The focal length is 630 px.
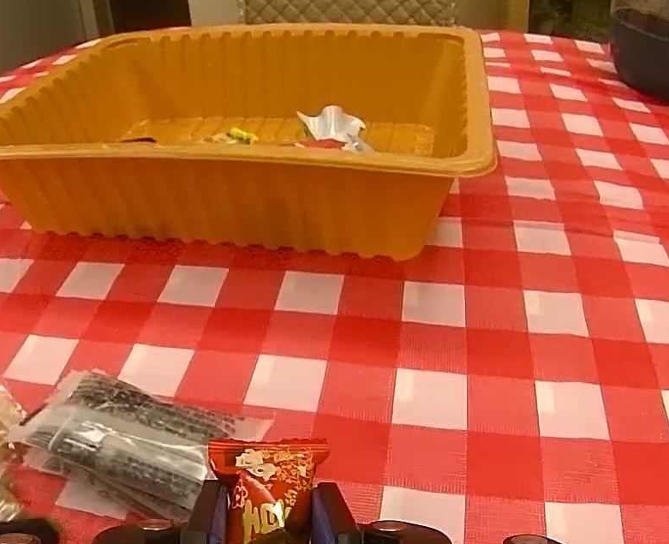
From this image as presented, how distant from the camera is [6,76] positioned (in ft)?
1.980

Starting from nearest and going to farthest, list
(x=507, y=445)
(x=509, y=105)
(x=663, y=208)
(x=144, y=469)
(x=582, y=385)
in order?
(x=144, y=469)
(x=507, y=445)
(x=582, y=385)
(x=663, y=208)
(x=509, y=105)

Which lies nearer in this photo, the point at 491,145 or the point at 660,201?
the point at 491,145

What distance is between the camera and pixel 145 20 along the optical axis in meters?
3.098

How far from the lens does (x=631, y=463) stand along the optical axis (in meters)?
0.204

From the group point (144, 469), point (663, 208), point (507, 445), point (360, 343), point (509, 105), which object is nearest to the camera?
point (144, 469)

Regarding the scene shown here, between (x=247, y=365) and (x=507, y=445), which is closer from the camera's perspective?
(x=507, y=445)

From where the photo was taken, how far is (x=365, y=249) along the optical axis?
0.974ft

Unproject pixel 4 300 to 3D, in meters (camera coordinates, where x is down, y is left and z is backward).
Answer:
(0.011, 0.163, -0.289)

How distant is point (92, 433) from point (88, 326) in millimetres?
88

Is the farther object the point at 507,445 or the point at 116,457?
the point at 507,445

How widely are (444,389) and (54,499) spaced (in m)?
0.148

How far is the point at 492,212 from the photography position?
13.11 inches

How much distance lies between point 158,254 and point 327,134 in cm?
11.8

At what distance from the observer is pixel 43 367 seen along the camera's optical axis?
24.9 cm

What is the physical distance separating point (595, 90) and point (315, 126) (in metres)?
0.270

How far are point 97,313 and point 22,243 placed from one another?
0.090 meters

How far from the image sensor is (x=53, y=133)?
1.193 ft

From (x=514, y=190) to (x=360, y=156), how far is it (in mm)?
140

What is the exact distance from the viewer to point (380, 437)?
8.63 inches

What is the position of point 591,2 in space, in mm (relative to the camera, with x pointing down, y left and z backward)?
(-600, -571, -1243)

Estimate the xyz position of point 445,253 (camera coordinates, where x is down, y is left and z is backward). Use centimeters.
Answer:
(-1.0, -5.4, -30.6)

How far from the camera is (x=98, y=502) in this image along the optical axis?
195 mm
